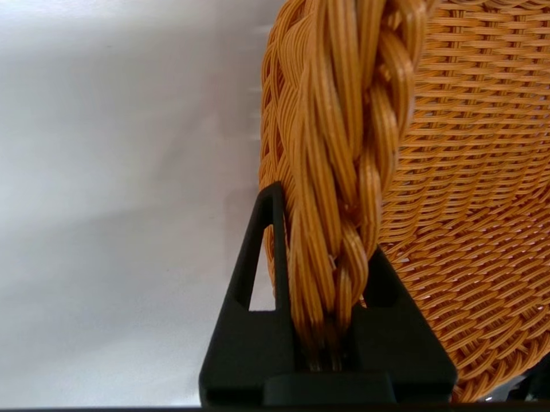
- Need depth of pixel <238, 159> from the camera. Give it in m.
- 0.156 meters
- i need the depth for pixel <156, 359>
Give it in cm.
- 17.5 centimeters
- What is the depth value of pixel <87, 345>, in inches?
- 6.1 inches
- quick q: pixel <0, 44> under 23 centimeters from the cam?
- yes
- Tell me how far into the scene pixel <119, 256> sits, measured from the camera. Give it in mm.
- 148 millimeters
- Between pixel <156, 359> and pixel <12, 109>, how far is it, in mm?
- 122 millimeters
